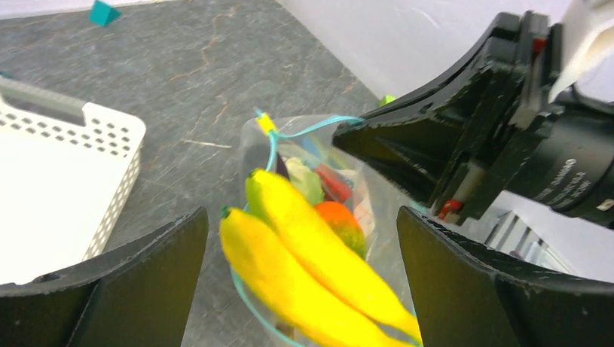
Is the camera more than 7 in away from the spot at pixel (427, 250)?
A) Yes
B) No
B) No
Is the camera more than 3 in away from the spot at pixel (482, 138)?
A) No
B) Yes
B) Yes
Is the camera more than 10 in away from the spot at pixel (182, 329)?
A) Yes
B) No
B) No
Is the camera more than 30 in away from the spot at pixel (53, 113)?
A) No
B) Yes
A) No
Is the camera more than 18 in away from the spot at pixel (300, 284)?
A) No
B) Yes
A) No
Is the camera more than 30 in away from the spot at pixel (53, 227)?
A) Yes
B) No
B) No
